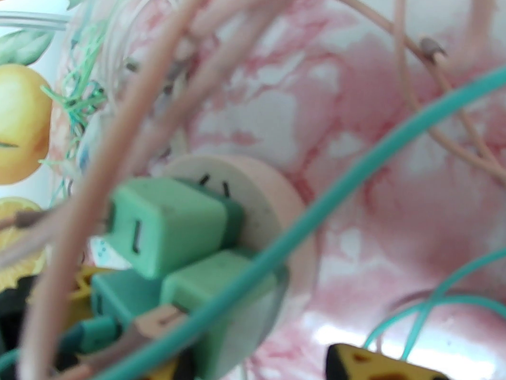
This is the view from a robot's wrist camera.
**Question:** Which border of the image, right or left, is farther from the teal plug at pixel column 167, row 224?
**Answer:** Right.

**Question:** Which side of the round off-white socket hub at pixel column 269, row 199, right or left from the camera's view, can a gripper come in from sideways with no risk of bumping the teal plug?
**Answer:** Right.

